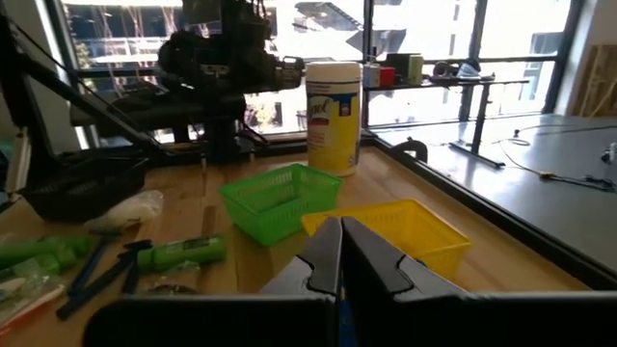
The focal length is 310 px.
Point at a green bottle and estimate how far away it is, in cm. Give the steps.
Location: (202, 250)
Edges: (137, 262), (224, 246)
Size in the image = √((224 - 137)² + (262 - 246)²) = 88 px
True size ≈ 9.8 cm
Distance from the camera = focal length · true size / size in the image = 310 · 9.8 / 88 = 34.5 cm
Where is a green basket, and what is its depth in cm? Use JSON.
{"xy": [273, 198], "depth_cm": 50.5}
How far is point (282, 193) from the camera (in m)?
0.52
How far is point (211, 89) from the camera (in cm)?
51.8
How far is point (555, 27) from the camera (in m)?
3.95
